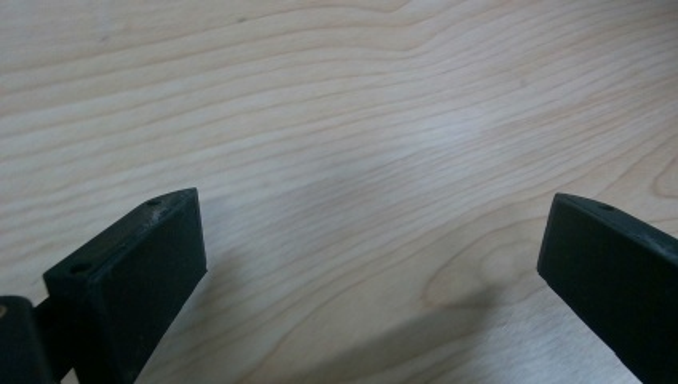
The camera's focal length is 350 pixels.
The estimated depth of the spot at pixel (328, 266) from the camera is 10.7 centimetres.
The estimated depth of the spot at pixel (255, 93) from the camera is 13.4 centimetres.
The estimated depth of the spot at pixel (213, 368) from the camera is 9.3 centimetres.
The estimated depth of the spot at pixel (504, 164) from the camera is 12.7 centimetres.
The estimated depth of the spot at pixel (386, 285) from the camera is 10.5 centimetres.
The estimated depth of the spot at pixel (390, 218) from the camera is 11.5 centimetres.
